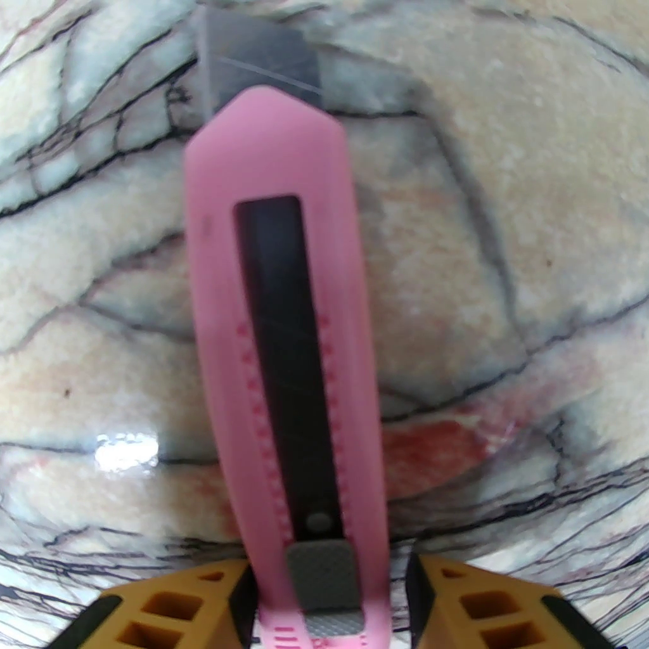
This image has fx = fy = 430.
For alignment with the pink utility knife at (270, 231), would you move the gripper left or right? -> Left
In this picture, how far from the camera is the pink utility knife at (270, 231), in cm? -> 5.8 cm
